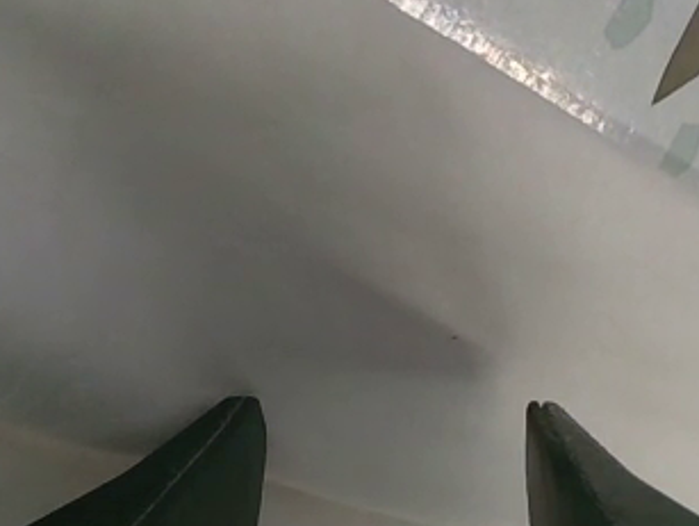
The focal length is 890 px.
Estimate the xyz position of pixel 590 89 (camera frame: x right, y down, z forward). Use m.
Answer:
(0.041, -0.030, 0.148)

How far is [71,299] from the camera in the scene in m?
0.135

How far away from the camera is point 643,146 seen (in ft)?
0.507

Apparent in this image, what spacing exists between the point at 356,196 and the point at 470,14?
0.034 m

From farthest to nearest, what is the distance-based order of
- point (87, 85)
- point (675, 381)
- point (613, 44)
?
point (675, 381) > point (613, 44) > point (87, 85)

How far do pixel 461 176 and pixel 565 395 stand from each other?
0.052 m

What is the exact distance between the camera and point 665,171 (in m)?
0.157

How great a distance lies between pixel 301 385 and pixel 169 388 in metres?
0.022

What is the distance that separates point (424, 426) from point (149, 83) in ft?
0.253

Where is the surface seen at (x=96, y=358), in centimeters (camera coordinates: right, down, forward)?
(-3.8, 1.5, 13.9)

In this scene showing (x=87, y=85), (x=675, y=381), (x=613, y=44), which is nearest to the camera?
(x=87, y=85)

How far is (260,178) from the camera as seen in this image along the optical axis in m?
0.135

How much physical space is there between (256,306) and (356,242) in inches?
0.75

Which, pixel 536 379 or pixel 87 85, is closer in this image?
pixel 87 85

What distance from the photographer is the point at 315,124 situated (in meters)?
0.132

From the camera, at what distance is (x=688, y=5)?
0.147 meters

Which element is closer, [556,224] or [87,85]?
[87,85]

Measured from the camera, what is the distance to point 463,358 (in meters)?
0.158

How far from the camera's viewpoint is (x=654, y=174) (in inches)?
6.00

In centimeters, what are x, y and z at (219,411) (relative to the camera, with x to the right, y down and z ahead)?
(-2.0, 2.3, 13.9)

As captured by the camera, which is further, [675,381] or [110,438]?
[675,381]

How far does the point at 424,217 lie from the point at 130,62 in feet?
0.163

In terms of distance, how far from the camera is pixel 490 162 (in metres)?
0.141
